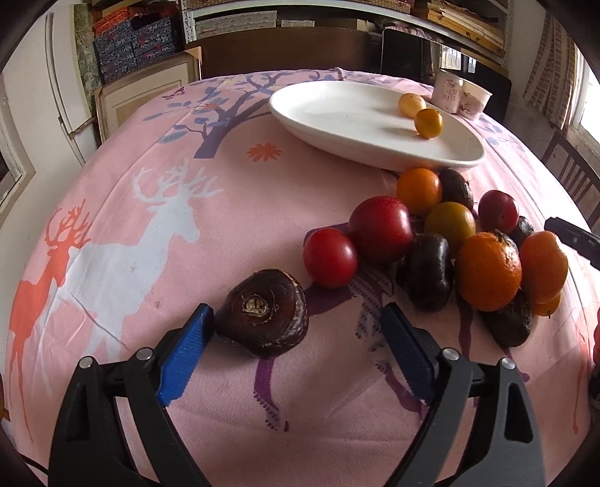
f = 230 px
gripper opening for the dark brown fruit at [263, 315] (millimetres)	39
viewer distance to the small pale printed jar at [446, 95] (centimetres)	31.9
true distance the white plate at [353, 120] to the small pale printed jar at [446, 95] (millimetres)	291
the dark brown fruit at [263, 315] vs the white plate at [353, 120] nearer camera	dark brown fruit
